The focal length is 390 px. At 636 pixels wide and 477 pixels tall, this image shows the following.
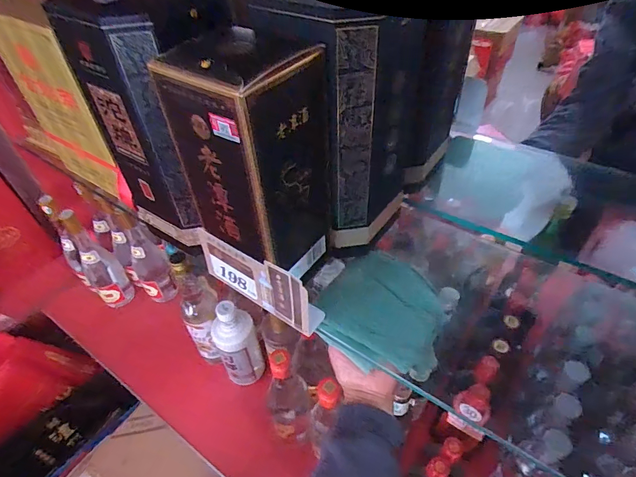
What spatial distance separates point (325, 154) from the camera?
0.390m

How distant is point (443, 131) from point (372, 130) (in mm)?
233

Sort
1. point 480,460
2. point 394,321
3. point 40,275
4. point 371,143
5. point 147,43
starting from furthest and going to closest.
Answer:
point 40,275 > point 480,460 > point 394,321 > point 371,143 > point 147,43

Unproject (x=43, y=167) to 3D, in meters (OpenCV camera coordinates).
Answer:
(-0.558, -0.145, 0.799)

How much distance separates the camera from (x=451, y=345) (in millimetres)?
684

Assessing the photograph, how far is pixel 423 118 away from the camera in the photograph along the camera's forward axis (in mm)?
489

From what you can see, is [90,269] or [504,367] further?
[90,269]

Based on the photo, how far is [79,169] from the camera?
0.658m

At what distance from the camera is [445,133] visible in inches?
22.92

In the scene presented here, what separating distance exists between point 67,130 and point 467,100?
2.178 ft

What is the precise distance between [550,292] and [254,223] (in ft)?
2.359

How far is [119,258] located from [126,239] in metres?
0.065

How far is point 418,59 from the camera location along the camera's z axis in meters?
0.405

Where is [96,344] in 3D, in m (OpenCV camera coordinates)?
(-0.551, 0.265, 0.976)

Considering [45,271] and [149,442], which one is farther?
[45,271]

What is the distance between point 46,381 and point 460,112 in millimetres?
1006

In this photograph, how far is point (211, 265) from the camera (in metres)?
0.475

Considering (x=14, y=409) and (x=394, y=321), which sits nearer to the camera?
(x=394, y=321)

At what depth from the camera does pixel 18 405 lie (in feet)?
2.618

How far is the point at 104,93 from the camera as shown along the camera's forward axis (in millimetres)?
393

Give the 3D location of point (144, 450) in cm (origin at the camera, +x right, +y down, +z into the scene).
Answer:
(-33.6, 41.1, 76.0)

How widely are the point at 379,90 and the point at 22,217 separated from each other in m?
1.078

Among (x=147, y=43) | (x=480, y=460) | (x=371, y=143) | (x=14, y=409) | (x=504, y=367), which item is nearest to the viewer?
(x=147, y=43)
